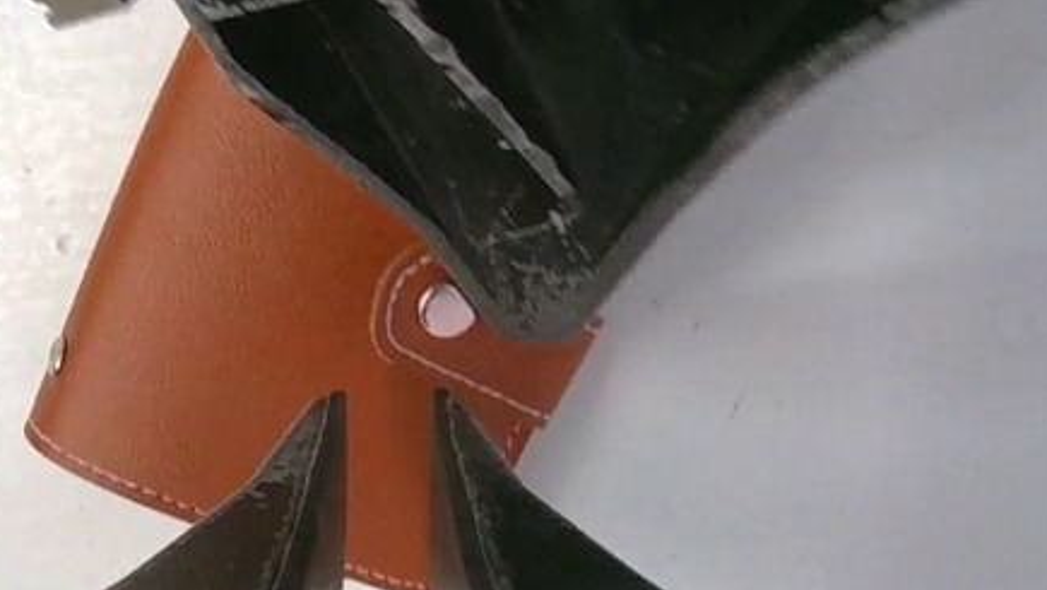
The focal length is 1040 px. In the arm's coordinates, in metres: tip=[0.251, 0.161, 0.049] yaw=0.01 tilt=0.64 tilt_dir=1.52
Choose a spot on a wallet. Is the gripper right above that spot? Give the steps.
Wallet: pixel (270, 297)
Going straight down, the gripper lands at: (380, 378)
Gap right in the picture ~ -0.018 m
Gap up in the picture ~ 0.013 m
Picture right, in the arm's axes = (cos(yaw), sin(yaw)) = (cos(0.01), sin(0.01)) = (1.000, 0.010)
Picture up, in the arm's axes = (-sin(yaw), cos(yaw)) = (-0.010, 1.000)
Move = gap right * picture right + gap up * picture up = -0.018 * (1.000, 0.010) + 0.013 * (-0.010, 1.000) = (-0.018, 0.013) m
Goal = tip + move = (0.251, 0.161) + (-0.018, 0.013) = (0.233, 0.174) m
Length of the move = sqrt((-0.018)**2 + 0.013**2) = 0.022 m
Lined up (within 0.02 m)? 0.022 >= 0.02, so no
